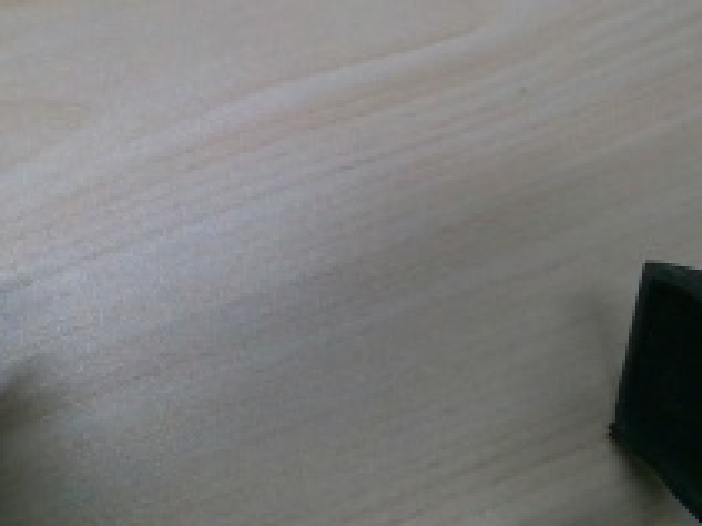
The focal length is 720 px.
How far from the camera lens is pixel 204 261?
111 millimetres

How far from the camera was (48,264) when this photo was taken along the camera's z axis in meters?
0.107

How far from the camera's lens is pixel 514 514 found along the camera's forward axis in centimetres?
10.0

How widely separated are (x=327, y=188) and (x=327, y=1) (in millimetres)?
42

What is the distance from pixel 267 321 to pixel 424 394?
2.5 cm

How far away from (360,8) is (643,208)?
2.41 inches

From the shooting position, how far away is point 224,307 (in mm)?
108

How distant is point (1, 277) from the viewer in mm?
105

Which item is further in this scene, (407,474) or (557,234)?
(557,234)

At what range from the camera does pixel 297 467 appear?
0.099 m

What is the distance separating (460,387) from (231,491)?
36mm

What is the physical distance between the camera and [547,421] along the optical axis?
4.21 inches

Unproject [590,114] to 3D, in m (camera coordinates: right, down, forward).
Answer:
(0.041, -0.026, 0.133)

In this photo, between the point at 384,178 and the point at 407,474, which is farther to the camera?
the point at 384,178

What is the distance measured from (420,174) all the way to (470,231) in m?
0.013

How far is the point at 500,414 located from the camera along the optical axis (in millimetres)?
106

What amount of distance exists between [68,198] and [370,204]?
49 millimetres

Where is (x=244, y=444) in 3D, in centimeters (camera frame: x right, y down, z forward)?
(-1.5, 2.5, 9.9)

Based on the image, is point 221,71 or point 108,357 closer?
point 108,357

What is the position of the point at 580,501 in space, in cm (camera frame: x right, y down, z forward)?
(3.0, 3.2, 10.3)

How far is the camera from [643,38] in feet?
0.468
